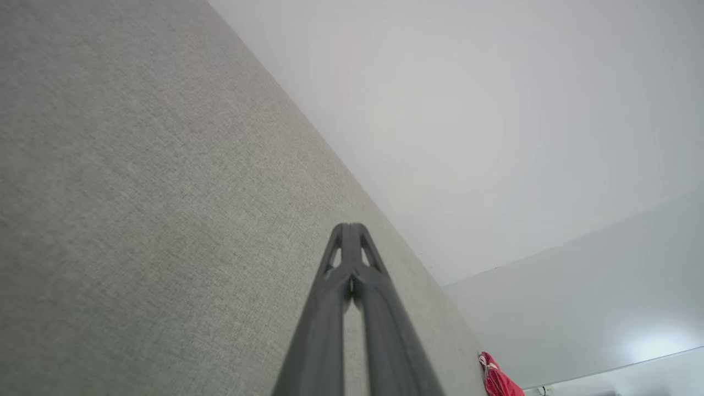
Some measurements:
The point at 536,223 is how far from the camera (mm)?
Maybe 689 millimetres.
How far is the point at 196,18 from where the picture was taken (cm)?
It's 31.3 centimetres away.
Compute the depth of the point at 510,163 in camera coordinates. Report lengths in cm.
The point at 510,163 sits about 60.8 centimetres away.
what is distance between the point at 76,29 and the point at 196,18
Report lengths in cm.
Roughly 16.3 centimetres in a straight line.
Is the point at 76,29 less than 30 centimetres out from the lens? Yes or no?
yes
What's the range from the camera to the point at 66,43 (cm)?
16.6 centimetres, roughly.
